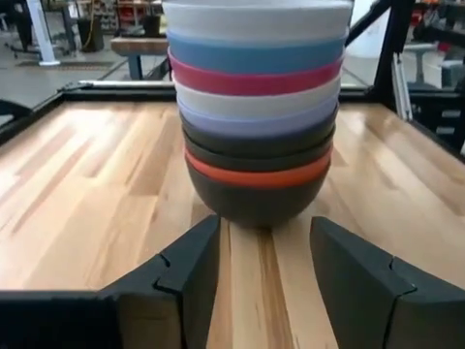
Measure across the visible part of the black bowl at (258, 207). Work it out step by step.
Real size: about 10.9 cm
Edges: (197, 193), (314, 197)
Apparent size = sqrt((314 - 197)^2 + (197 - 193)^2) = 117 px
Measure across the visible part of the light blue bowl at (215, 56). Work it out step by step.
Real size: about 12.1 cm
Edges: (172, 51), (339, 57)
Apparent size = sqrt((339 - 172)^2 + (57 - 51)^2) = 167 px
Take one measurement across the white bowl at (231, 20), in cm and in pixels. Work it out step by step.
Real size: about 12.4 cm
Edges: (168, 22), (349, 22)
Apparent size = 349 - 168 = 181 px
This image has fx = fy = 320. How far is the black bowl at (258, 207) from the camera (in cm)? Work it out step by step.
Depth = focal length * real size / apparent size = 320 * 10.9 / 117 = 29.8 cm
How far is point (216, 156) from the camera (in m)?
0.26
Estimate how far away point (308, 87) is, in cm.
22.4
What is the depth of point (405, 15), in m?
0.65
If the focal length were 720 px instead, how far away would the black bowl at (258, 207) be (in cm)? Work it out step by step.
Depth = focal length * real size / apparent size = 720 * 10.9 / 117 = 67.1 cm
